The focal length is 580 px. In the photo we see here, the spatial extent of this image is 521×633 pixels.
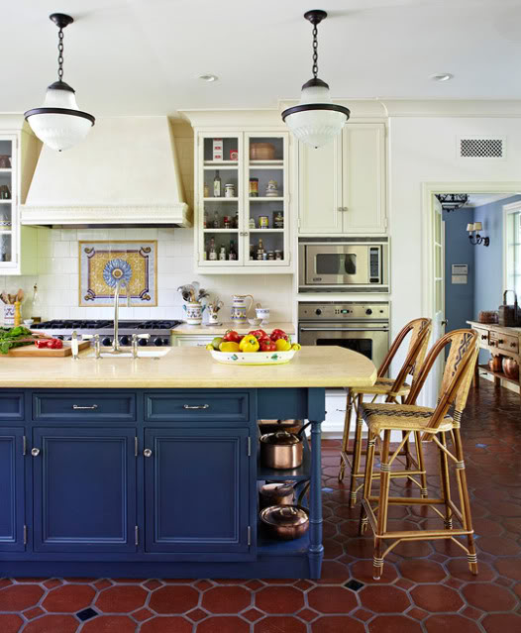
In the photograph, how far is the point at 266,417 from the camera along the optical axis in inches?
98.3

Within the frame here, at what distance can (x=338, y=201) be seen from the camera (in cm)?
491

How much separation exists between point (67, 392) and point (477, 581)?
1975 mm

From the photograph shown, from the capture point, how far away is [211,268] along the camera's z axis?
202 inches

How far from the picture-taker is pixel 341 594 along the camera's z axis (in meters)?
2.44

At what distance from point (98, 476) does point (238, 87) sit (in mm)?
3195

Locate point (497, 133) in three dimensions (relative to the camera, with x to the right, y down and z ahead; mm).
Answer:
(1981, -1531, 4824)

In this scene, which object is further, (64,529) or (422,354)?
(422,354)

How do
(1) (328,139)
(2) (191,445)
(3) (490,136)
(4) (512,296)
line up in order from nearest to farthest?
(2) (191,445) < (1) (328,139) < (3) (490,136) < (4) (512,296)

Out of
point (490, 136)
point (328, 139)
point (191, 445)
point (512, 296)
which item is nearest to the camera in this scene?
point (191, 445)

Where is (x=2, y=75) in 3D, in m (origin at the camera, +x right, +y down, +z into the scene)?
(-1.88, -1.75, 4.21)

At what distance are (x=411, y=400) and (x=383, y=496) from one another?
0.53m

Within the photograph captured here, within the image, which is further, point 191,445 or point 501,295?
point 501,295

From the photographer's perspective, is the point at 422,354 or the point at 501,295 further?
the point at 501,295

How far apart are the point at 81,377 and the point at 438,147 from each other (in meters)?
3.68

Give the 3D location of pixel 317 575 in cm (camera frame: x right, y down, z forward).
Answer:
(25, 114, 256)

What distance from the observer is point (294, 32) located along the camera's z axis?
3.49 m

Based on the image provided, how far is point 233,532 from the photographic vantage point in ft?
8.28

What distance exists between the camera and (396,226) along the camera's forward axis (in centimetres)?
488

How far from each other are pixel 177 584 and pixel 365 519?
1.03 meters

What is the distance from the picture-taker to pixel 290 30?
3.46 metres

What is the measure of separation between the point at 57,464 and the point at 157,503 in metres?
0.47

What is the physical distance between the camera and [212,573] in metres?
2.57
